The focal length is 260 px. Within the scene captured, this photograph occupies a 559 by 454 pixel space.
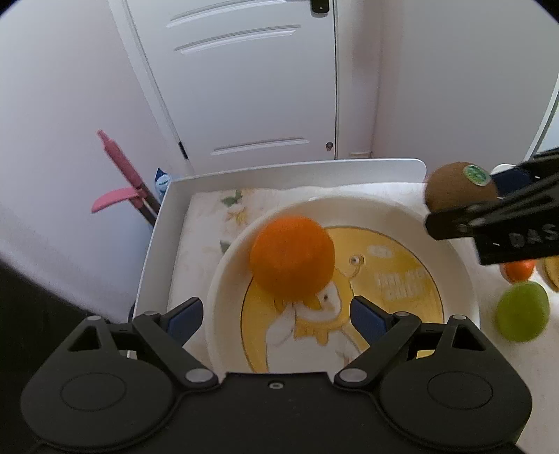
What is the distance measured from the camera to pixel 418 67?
0.575m

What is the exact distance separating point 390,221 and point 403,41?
2.680 ft

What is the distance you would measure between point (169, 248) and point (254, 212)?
87 millimetres

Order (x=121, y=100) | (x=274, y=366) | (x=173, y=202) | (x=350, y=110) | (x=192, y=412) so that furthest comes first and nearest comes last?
(x=350, y=110) → (x=121, y=100) → (x=173, y=202) → (x=274, y=366) → (x=192, y=412)

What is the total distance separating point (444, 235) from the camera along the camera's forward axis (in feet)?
0.396

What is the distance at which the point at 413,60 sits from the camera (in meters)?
0.581

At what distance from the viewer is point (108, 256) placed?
709 mm

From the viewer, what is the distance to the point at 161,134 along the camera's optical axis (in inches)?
42.59

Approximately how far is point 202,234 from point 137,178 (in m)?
0.218

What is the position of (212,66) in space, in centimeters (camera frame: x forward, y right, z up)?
(84.8, -25.3, 70.0)

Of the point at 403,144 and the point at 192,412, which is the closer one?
the point at 192,412

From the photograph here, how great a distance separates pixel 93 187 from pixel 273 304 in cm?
74.5

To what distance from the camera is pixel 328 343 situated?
17.9cm

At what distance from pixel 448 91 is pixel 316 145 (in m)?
0.794

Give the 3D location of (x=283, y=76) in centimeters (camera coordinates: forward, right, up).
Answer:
(90.4, 2.8, 67.1)

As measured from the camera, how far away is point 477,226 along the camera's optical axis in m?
0.091

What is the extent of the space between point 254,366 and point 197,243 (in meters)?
0.122

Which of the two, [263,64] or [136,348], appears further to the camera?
[263,64]

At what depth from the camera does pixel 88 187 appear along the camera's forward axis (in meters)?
0.620

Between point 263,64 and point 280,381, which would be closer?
point 280,381

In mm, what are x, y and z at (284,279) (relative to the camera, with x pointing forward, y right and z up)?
(170, 6, -25)

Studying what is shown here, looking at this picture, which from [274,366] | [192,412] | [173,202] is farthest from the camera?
[173,202]

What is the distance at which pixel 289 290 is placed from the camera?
173 mm
